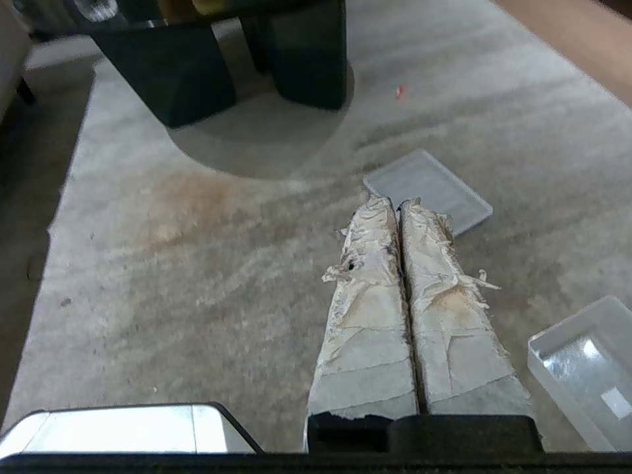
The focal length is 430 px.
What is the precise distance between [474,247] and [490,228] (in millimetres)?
62

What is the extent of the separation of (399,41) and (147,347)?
1263mm

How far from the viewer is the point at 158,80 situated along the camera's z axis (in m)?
1.224

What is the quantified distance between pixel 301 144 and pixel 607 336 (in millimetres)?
867

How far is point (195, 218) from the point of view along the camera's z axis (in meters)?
1.091

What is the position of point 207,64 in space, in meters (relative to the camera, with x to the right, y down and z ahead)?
(-0.308, -0.496, 1.247)

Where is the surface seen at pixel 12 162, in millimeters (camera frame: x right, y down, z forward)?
(-943, -234, 1415)

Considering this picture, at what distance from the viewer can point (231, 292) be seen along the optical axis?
3.023 feet

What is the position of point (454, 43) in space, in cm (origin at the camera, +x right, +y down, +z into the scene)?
(47.6, -66.7, 140.8)

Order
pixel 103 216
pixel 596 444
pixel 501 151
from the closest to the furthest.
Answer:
pixel 596 444
pixel 501 151
pixel 103 216

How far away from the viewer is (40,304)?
1011mm

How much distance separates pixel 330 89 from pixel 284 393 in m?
0.837

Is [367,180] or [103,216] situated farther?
[103,216]

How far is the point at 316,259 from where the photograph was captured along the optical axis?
0.932m

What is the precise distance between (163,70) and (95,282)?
1.967 ft

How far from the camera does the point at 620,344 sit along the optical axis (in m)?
0.670

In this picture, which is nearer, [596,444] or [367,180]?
[596,444]

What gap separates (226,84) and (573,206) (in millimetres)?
1030

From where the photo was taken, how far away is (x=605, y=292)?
744 millimetres

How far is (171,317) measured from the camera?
0.912m

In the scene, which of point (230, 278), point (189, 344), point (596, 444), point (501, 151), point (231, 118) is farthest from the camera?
point (231, 118)

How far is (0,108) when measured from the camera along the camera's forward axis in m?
1.304

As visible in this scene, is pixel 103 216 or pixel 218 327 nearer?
pixel 218 327
